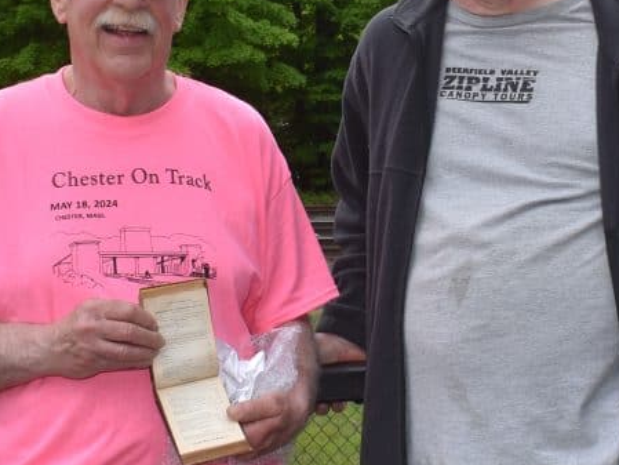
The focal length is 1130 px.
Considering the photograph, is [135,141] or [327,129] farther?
[327,129]

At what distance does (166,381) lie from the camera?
86.9 inches

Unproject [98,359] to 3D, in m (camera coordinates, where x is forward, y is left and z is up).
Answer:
(2.15, 0.39, -0.23)

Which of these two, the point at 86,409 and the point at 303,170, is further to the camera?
the point at 303,170

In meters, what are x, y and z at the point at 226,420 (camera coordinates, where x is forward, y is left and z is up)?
(2.24, 0.16, -0.36)

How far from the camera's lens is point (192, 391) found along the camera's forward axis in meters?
2.22

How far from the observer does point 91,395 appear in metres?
2.26

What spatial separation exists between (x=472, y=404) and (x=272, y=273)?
53 cm

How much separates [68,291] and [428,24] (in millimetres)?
923

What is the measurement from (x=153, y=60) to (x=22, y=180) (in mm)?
356

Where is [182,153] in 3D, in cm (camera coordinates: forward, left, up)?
(235, 26, 16)

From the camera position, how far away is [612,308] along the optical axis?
85.0 inches

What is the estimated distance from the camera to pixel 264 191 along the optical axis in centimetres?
243

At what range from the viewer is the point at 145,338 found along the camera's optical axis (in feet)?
7.01

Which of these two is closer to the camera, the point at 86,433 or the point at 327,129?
the point at 86,433

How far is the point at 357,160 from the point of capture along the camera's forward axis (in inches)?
104

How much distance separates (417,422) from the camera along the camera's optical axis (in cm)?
231

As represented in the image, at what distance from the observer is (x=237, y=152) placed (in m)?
2.41

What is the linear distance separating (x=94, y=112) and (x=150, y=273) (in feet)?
1.20

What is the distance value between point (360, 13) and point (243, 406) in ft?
83.0

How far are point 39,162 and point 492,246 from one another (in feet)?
3.00
